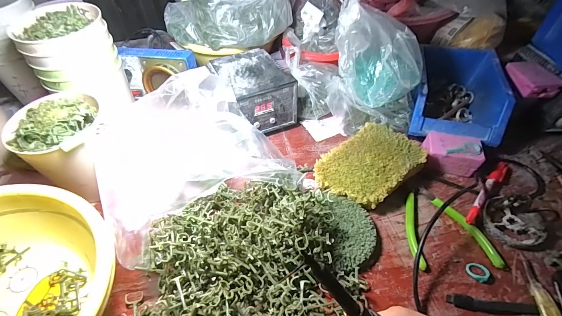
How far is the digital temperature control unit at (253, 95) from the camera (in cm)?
47.8
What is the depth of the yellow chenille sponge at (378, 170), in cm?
38.6
